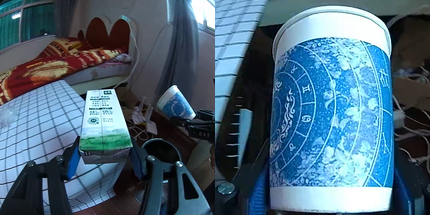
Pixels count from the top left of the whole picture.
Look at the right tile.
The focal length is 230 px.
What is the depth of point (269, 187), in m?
0.09
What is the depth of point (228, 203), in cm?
6.7
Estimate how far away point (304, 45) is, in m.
0.10
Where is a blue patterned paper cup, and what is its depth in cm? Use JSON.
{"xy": [331, 115], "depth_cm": 8.0}
